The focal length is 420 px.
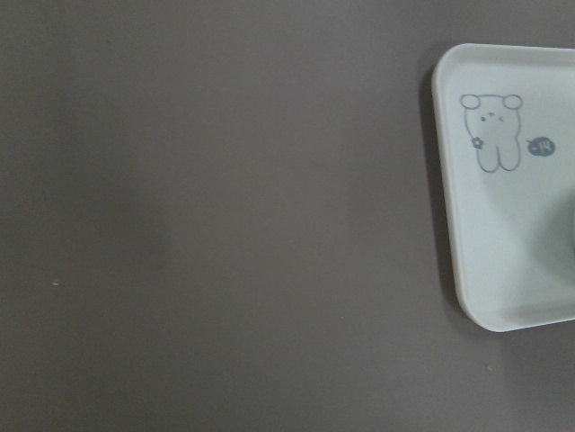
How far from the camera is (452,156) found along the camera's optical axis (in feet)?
1.072

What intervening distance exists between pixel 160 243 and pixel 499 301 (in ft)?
0.858

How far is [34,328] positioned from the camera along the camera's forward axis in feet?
0.817

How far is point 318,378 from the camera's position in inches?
11.44

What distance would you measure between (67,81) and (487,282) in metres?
0.331

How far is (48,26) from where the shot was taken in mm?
261

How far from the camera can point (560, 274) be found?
34.6cm

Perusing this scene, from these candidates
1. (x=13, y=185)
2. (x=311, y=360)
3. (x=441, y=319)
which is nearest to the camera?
(x=13, y=185)

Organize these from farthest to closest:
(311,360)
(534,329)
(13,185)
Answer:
(534,329) → (311,360) → (13,185)

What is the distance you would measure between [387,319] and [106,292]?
0.194 m

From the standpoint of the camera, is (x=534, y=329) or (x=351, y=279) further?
(x=534, y=329)

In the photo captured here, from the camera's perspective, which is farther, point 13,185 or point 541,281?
point 541,281

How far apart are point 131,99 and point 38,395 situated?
0.190 meters

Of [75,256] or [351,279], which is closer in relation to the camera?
[75,256]

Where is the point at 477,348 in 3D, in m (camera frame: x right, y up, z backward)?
(0.147, -0.101, -0.323)

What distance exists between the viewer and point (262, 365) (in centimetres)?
28.2

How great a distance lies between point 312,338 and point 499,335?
155 millimetres

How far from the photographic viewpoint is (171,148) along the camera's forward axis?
27.5 cm

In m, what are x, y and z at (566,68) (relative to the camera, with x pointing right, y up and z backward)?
(0.242, 0.130, -0.361)

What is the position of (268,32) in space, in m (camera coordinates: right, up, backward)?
(-0.014, 0.132, -0.297)

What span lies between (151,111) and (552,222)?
32.7 centimetres

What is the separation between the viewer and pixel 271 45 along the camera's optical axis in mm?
297

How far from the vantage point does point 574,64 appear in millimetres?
363
